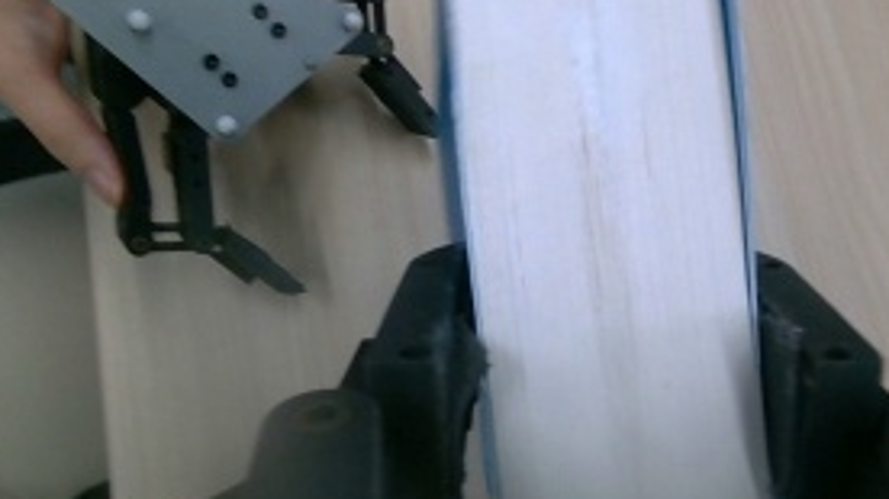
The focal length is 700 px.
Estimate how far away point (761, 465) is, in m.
0.08
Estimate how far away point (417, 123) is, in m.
0.32
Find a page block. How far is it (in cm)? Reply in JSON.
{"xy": [607, 246], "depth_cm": 8.5}
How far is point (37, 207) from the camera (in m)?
0.39
